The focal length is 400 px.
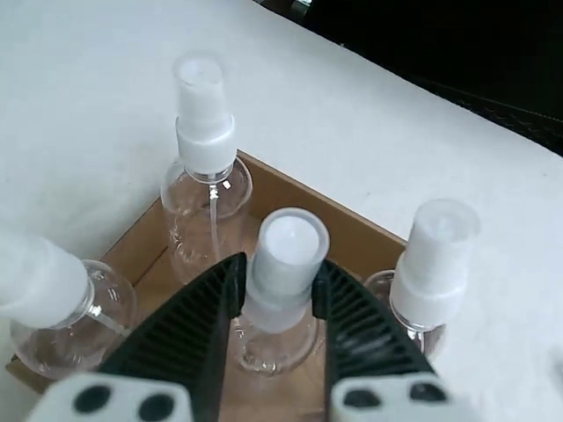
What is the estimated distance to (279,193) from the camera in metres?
0.26

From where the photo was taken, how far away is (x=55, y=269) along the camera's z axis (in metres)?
0.11

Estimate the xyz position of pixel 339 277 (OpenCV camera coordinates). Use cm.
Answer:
(1.6, 2.0, 12.2)

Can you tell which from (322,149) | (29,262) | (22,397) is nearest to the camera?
(29,262)

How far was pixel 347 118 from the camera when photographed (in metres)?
0.35

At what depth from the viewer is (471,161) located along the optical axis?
34.8cm

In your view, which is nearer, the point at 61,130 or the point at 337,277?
the point at 337,277

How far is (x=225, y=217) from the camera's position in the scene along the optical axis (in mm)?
190

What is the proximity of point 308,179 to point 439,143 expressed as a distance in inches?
5.21

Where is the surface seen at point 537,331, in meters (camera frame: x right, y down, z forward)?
(0.173, 0.084, 0.276)

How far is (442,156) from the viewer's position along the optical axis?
13.64 inches

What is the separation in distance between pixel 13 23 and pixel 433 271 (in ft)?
1.28

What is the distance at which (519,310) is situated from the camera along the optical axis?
28.2cm

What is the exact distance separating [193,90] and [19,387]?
19.9 centimetres

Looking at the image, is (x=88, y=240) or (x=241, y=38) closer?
(x=88, y=240)

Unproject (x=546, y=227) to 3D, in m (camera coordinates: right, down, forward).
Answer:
(0.212, 0.013, 0.326)

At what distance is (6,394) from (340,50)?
14.81 inches

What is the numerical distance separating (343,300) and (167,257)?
17.3cm

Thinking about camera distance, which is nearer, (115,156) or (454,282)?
(454,282)

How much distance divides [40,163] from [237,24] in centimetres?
22.2

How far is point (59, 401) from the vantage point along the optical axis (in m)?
0.07

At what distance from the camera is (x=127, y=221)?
0.26 meters

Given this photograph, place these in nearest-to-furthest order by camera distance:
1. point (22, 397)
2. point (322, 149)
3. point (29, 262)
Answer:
point (29, 262), point (22, 397), point (322, 149)
